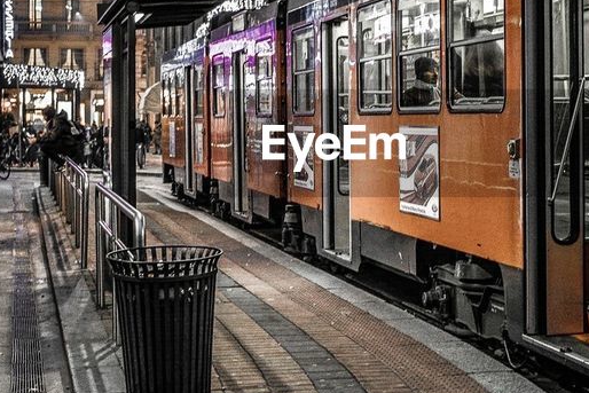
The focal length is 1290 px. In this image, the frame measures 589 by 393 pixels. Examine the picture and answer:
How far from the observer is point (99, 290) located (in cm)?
1124

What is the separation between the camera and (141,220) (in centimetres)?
836

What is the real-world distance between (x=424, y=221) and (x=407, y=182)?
0.49 metres

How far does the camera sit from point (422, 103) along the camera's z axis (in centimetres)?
999

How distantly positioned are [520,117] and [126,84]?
280 inches

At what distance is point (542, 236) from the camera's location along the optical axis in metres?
7.87

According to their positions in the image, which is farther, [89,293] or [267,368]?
[89,293]

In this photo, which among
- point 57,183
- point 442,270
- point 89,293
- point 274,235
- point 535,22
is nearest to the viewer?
point 535,22

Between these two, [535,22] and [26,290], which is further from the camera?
[26,290]

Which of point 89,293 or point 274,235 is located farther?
point 274,235

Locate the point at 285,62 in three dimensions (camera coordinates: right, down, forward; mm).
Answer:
(-99, -1602, 15441)

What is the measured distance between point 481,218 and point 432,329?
1.36 metres

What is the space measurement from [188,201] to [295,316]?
15.9 metres

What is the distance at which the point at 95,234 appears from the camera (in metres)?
12.8

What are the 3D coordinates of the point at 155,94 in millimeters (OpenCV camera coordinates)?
(-5855, -4346, 55571)

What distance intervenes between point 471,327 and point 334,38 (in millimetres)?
4620

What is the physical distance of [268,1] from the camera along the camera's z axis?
16769 mm

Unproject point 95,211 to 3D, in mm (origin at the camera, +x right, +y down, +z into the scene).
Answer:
(-1887, 136, 12664)

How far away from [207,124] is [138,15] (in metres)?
7.69

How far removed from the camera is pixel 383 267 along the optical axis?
492 inches

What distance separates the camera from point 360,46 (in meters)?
11.9

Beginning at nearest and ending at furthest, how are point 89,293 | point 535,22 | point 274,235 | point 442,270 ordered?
point 535,22 → point 442,270 → point 89,293 → point 274,235

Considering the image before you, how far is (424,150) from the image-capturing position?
9.94 metres
